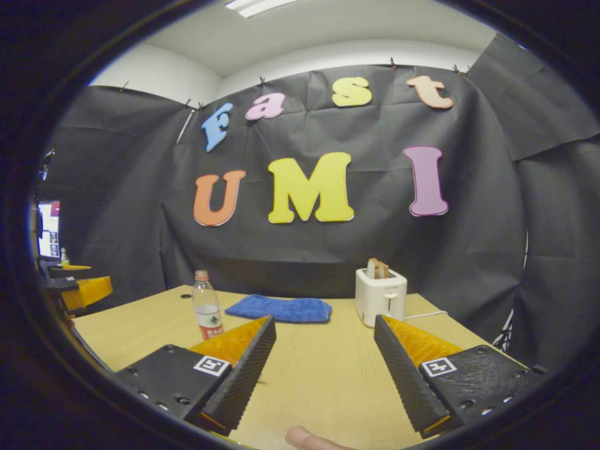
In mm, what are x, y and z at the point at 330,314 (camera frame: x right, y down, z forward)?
(98, 349, 626)

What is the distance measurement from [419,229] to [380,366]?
0.53 metres

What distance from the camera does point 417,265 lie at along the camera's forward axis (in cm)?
64.3

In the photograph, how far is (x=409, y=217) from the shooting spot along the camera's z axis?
2.093 ft

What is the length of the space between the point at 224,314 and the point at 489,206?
41.65 inches

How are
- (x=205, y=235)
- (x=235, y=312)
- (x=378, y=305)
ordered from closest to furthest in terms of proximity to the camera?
(x=378, y=305), (x=235, y=312), (x=205, y=235)

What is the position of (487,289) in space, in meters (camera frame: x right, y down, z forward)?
(0.672, 0.273, 0.455)

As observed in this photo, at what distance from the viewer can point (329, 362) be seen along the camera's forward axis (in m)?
0.35

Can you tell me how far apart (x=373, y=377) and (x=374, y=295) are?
0.25 meters

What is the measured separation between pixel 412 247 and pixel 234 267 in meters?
0.75

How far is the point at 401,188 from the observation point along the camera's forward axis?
2.129 feet

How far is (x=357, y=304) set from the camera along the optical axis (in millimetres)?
626

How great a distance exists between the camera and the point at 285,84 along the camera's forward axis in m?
0.94

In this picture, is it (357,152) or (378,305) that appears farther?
(357,152)

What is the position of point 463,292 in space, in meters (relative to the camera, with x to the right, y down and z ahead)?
(0.596, 0.288, 0.523)

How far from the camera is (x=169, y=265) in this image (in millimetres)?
997

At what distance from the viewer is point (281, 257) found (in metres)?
0.80

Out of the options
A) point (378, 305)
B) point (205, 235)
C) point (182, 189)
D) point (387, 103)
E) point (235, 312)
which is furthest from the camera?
point (182, 189)

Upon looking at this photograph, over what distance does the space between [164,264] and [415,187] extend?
136.9 cm

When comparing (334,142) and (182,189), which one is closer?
(334,142)

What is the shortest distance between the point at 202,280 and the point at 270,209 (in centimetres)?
50.6

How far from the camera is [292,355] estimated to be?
15.32 inches
